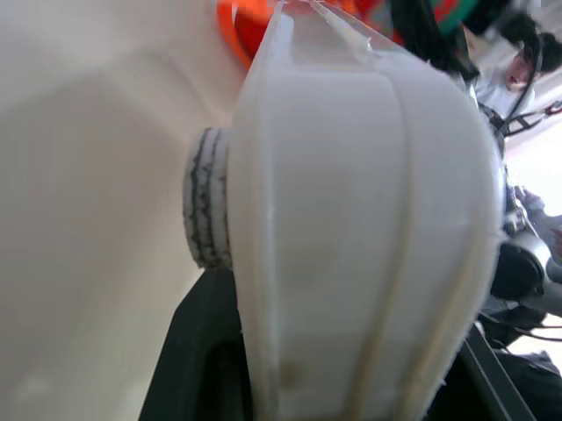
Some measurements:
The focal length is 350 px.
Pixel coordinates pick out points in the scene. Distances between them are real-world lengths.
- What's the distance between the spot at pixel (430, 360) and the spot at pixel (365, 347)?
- 11 millimeters
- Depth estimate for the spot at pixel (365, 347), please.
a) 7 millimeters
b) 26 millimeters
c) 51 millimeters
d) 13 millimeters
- c) 51 millimeters
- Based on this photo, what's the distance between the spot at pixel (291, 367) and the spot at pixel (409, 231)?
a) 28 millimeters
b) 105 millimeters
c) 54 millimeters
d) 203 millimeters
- a) 28 millimeters
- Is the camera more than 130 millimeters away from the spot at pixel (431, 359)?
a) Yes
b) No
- b) No
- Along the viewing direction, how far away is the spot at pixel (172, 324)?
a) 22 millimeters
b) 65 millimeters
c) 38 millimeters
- b) 65 millimeters
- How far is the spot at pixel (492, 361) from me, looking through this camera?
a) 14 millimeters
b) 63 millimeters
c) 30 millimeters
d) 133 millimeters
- b) 63 millimeters
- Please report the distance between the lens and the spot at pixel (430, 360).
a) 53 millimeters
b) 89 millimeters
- a) 53 millimeters
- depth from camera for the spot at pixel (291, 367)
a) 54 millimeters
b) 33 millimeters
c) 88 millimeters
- a) 54 millimeters
